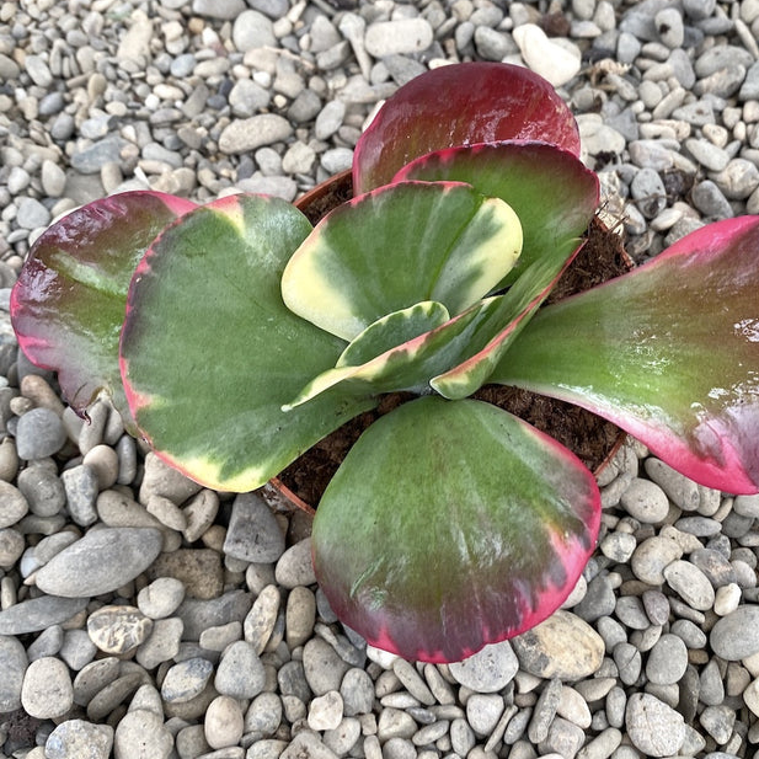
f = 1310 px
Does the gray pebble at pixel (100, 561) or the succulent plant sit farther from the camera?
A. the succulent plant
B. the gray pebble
B. the gray pebble
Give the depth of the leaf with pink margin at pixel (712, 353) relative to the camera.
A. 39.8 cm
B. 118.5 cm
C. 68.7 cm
A. 39.8 cm
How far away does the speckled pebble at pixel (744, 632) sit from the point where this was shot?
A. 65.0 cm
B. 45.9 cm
B. 45.9 cm
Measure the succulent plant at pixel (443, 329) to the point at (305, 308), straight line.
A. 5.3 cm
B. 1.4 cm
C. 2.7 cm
A. 5.3 cm
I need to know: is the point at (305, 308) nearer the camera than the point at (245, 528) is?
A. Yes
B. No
A. Yes
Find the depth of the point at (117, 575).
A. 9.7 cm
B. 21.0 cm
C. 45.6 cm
C. 45.6 cm
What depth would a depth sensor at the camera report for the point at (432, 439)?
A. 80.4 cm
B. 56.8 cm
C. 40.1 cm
C. 40.1 cm
